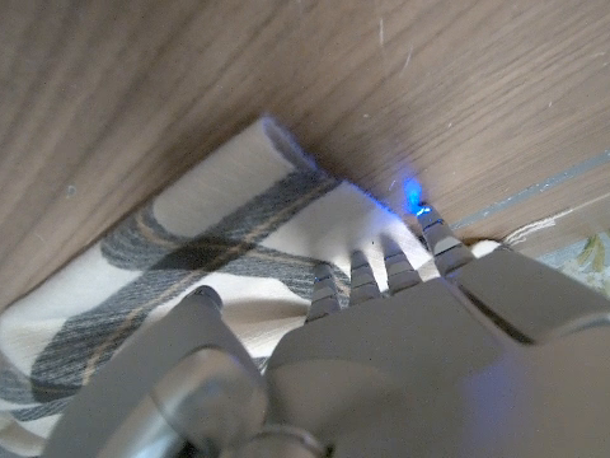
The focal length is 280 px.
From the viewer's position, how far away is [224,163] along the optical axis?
11.3 cm

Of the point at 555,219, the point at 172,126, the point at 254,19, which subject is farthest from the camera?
the point at 555,219

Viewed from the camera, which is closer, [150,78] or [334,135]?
[150,78]

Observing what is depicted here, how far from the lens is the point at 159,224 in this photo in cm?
13.3

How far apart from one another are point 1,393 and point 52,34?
249mm

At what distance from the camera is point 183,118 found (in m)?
0.101

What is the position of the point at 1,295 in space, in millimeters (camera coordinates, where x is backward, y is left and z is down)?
(-171, 162, 34)

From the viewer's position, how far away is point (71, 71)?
0.084 meters

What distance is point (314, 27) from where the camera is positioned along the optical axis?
0.274 ft

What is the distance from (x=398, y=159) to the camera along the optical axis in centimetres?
13.9

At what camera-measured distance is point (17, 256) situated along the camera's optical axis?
0.145 meters

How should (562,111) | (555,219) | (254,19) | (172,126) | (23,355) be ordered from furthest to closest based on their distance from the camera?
(555,219)
(23,355)
(562,111)
(172,126)
(254,19)

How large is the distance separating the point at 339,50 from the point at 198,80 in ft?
0.146

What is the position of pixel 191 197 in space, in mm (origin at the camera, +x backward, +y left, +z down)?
(-125, 47, -12)

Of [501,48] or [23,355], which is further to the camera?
[23,355]

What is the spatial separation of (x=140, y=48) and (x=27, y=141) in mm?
50

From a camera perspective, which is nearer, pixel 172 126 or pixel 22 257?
pixel 172 126

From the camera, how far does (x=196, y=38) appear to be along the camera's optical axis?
8.2 centimetres

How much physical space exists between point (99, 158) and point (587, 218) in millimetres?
426

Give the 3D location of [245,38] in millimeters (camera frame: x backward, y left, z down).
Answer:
(-83, 16, -49)

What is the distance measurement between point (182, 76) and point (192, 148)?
0.089 feet

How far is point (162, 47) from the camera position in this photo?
3.24 inches

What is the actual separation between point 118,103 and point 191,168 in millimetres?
31
